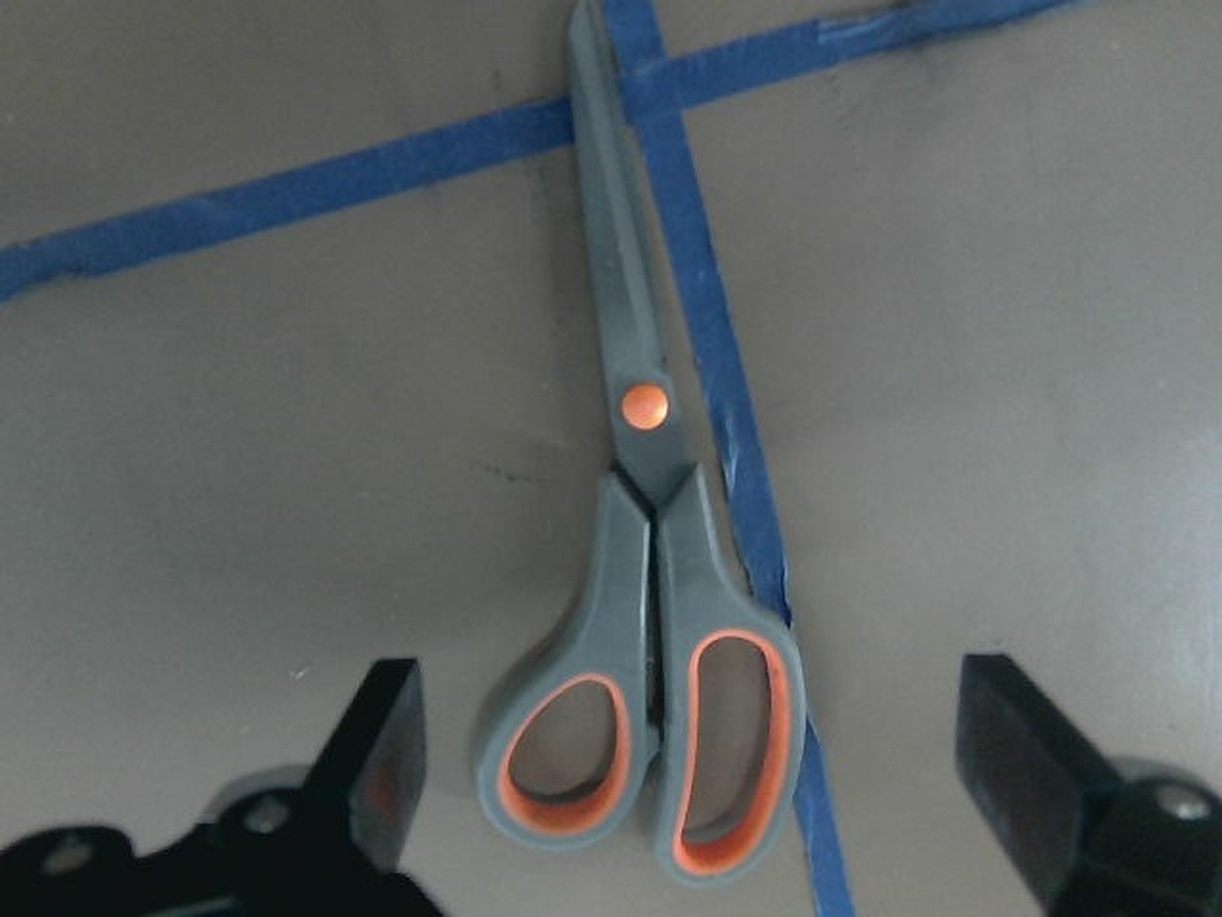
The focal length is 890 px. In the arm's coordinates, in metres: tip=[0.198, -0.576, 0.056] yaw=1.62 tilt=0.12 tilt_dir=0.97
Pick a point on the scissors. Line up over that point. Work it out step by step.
Scissors: at (659, 602)
Spot straight below the gripper: (660, 558)
Error right in the image ~ 0.000 m
Error up in the image ~ -0.012 m
Image right, in the arm's axes = (cos(yaw), sin(yaw)) = (cos(1.62), sin(1.62)) = (-0.049, 0.999)
Image up, in the arm's axes = (-sin(yaw), cos(yaw)) = (-0.999, -0.049)
Move = error right * image right + error up * image up = 0.000 * (-0.049, 0.999) + (-0.012) * (-0.999, -0.049) = (0.012, 0.001) m
New position = tip + move = (0.198, -0.576) + (0.012, 0.001) = (0.210, -0.575) m
Distance to move = sqrt(0.012**2 + 0.001**2) = 0.012 m
Already lined up (within 0.02 m)? 0.012 < 0.02, so yes
